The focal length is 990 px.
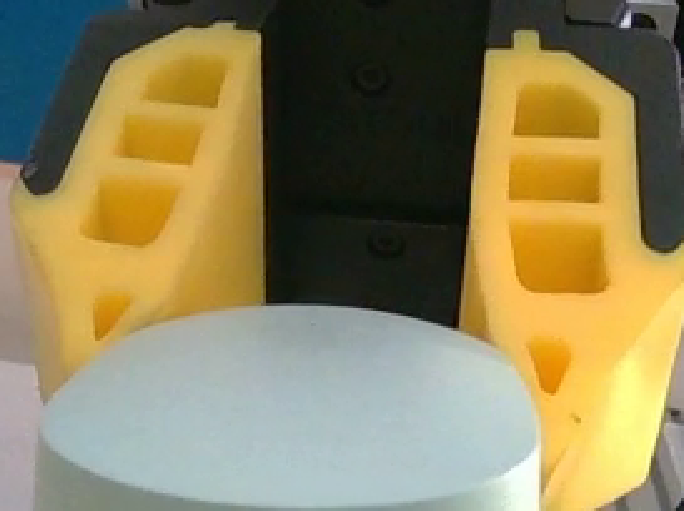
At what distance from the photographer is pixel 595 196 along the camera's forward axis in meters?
0.123

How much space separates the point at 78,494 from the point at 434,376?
34 millimetres

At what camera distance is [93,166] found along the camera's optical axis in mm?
123

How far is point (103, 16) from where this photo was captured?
0.475 ft

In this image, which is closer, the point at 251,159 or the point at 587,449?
the point at 587,449

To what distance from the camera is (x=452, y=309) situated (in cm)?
17.5

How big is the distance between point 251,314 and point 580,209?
0.136ft

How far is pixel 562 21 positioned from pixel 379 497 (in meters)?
0.090

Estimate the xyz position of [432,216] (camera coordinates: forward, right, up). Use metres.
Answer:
(0.170, 0.015, 0.007)

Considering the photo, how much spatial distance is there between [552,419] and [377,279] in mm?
74

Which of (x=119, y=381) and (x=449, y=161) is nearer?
(x=119, y=381)

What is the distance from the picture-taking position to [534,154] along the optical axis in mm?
122

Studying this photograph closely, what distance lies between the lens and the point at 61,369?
0.357 ft

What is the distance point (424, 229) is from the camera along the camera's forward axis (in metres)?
0.169

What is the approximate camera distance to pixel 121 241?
124 millimetres

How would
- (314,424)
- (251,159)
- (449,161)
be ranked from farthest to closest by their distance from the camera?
(449,161), (251,159), (314,424)

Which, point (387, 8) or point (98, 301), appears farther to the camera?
point (387, 8)

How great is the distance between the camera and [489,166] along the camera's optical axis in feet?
0.397

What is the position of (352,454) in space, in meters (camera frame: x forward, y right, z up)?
(0.075, 0.001, -0.015)

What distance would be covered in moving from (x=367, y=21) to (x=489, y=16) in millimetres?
19

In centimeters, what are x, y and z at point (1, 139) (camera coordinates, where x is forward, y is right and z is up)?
(74.2, -26.0, 8.9)

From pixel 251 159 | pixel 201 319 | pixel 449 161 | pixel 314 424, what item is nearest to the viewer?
pixel 314 424

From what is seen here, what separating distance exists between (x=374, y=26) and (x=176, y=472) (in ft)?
0.321
